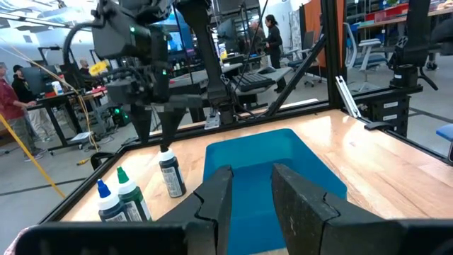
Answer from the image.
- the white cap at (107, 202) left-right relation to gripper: Left.
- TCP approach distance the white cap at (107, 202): 15.9 centimeters.
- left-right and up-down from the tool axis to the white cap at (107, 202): 17.4 centimeters left, 14.2 centimeters down.
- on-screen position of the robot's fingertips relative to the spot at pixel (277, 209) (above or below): Above.
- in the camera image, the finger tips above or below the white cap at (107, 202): Above.
